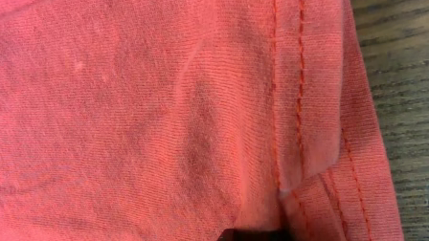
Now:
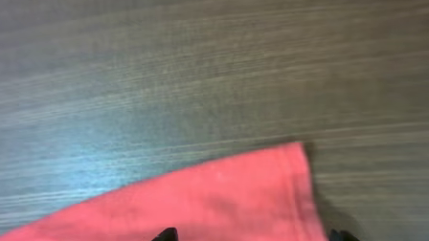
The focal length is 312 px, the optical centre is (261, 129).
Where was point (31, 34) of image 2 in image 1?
out of view
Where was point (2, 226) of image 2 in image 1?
out of view
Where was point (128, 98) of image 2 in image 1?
out of view
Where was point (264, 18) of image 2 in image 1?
out of view
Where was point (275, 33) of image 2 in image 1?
out of view
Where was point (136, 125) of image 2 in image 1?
out of view
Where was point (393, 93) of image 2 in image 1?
out of view
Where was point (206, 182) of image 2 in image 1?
out of view
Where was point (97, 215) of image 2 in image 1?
out of view
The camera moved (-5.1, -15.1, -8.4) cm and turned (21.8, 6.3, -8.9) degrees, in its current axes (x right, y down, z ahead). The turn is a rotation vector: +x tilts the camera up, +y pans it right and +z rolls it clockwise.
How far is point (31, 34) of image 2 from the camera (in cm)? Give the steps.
Match in image 1: out of view, so can't triangulate
Depth by eye ≈ 24.4 cm
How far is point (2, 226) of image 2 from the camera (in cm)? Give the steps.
Match in image 1: out of view, so can't triangulate
Depth by eye ≈ 22.3 cm
